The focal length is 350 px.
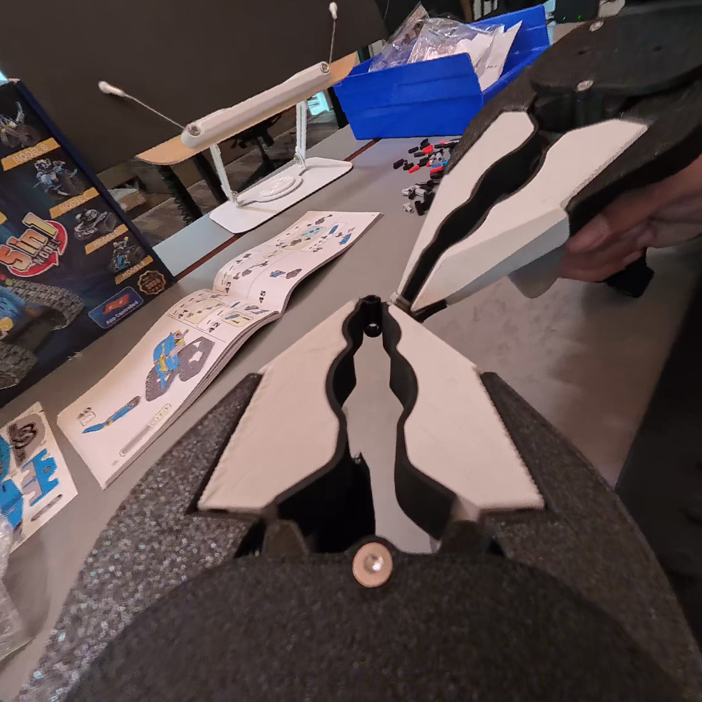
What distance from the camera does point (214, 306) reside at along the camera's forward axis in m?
0.364

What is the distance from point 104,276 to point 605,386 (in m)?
0.486

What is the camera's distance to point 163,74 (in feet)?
1.313

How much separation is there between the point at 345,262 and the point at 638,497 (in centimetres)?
30.5

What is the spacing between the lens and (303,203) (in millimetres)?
522

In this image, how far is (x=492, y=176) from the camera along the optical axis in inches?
5.57

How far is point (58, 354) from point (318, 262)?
30.6 cm

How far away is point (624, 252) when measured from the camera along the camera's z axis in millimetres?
171

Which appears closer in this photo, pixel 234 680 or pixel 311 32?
pixel 234 680

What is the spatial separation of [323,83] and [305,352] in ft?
1.675

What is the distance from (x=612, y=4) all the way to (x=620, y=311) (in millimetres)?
1110

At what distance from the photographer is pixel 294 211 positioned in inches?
20.22

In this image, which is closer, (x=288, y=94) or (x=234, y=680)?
(x=234, y=680)

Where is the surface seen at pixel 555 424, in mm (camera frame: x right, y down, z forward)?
(111, 39, 184)

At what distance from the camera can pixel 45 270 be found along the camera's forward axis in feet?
1.232

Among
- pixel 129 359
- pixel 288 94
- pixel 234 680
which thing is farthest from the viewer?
pixel 288 94

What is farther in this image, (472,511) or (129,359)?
(129,359)

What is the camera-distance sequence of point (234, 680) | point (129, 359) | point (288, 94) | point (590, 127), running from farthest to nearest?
point (288, 94), point (129, 359), point (590, 127), point (234, 680)

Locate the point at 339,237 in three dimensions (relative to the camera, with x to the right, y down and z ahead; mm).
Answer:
(-12, -134, 408)

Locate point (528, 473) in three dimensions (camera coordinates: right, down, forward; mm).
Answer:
(35, 24, 67)

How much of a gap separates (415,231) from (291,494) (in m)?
0.346

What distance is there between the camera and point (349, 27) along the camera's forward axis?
462 millimetres

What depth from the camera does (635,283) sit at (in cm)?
20.3
